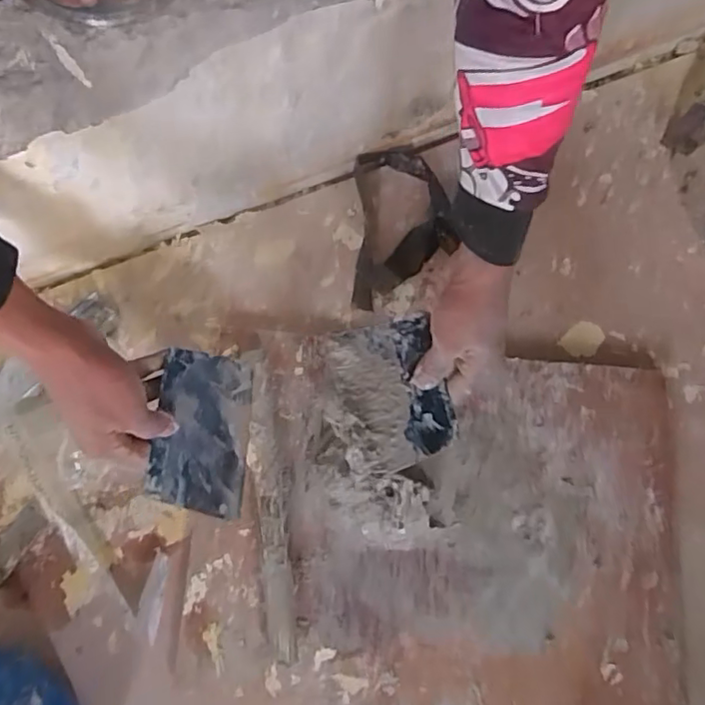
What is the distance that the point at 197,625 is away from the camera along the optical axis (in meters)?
0.59

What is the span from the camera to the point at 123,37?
1.321 ft

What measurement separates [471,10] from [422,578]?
1.668ft

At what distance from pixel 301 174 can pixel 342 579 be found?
436 mm

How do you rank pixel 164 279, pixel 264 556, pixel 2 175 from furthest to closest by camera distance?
pixel 164 279 > pixel 264 556 > pixel 2 175

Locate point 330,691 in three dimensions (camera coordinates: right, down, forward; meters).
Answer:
(-0.023, 0.324, 0.583)

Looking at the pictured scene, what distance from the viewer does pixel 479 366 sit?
0.48m

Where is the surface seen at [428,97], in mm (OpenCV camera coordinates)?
(80, -270, 577)

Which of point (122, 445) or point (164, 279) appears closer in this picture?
point (122, 445)

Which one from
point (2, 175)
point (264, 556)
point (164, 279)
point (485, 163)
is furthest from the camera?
point (164, 279)

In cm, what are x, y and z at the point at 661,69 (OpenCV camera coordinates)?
(37.7, -34.7, 67.4)

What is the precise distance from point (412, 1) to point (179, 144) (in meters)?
0.24

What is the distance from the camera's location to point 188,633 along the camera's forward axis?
0.58 m

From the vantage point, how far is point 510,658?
0.59 meters

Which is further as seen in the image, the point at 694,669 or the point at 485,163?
the point at 694,669

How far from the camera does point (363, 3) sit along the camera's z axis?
0.42m

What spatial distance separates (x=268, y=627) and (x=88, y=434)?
0.29m

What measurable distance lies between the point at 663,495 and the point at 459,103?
45.7 cm

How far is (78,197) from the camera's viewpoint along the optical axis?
0.52m

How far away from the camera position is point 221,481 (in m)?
0.51

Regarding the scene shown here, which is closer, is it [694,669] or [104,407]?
[104,407]

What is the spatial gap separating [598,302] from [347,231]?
0.971ft

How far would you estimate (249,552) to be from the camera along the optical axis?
0.60 metres
